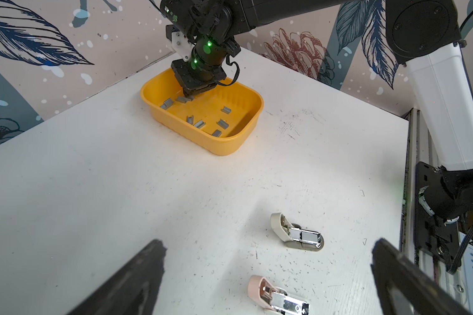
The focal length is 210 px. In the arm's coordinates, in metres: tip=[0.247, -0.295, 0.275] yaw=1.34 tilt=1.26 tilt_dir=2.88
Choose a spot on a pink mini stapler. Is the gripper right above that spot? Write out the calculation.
Pink mini stapler: pixel (277, 298)
Going straight down, the gripper lands: below the image
Gap right in the image ≈ 0.044 m
Gap up in the image ≈ 0.022 m
Image right, in the arm's axes = (cos(yaw), sin(yaw)) = (cos(1.34), sin(1.34)) = (0.229, 0.973)
Image up, in the arm's axes = (-sin(yaw), cos(yaw)) = (-0.973, 0.229)
Move = gap right × image right + gap up × image up = 0.044 × (0.229, 0.973) + 0.022 × (-0.973, 0.229) = (-0.011, 0.048) m
New position = tip + move = (0.247, -0.295) + (-0.011, 0.048) = (0.236, -0.247) m
Length of the move = √((-0.011)² + 0.048²) = 0.049 m
Lined up (within 0.02 m)? 0.049 ≥ 0.02, so no
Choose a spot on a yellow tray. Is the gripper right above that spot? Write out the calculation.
Yellow tray: pixel (195, 143)
Going straight down, the gripper lands: below the image
Gap right in the image ≈ -0.119 m
Gap up in the image ≈ 0.270 m
Image right, in the arm's axes = (cos(yaw), sin(yaw)) = (cos(1.34), sin(1.34)) = (0.229, 0.973)
Image up, in the arm's axes = (-sin(yaw), cos(yaw)) = (-0.973, 0.229)
Move = gap right × image right + gap up × image up = -0.119 × (0.229, 0.973) + 0.270 × (-0.973, 0.229) = (-0.290, -0.054) m
New position = tip + move = (0.247, -0.295) + (-0.290, -0.054) = (-0.043, -0.349) m
Length of the move = √((-0.290)² + (-0.054)²) = 0.295 m
Lined up (within 0.02 m)? 0.295 ≥ 0.02, so no
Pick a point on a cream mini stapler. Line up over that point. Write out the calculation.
Cream mini stapler: pixel (296, 234)
Going straight down, the gripper lands: below the image
Gap right in the image ≈ 0.078 m
Gap up in the image ≈ 0.098 m
Image right, in the arm's axes = (cos(yaw), sin(yaw)) = (cos(1.34), sin(1.34)) = (0.229, 0.973)
Image up, in the arm's axes = (-sin(yaw), cos(yaw)) = (-0.973, 0.229)
Move = gap right × image right + gap up × image up = 0.078 × (0.229, 0.973) + 0.098 × (-0.973, 0.229) = (-0.077, 0.098) m
New position = tip + move = (0.247, -0.295) + (-0.077, 0.098) = (0.170, -0.197) m
Length of the move = √((-0.077)² + 0.098²) = 0.125 m
Lined up before the move (within 0.02 m)? 0.125 ≥ 0.02, so no
